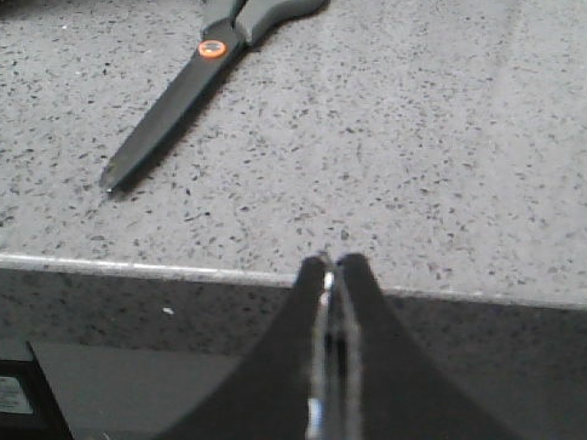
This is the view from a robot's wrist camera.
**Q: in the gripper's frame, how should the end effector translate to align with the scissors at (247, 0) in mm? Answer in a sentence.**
Move 39 millimetres left and 33 millimetres up to align with the scissors at (247, 0).

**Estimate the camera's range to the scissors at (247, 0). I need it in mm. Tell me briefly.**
275 millimetres.

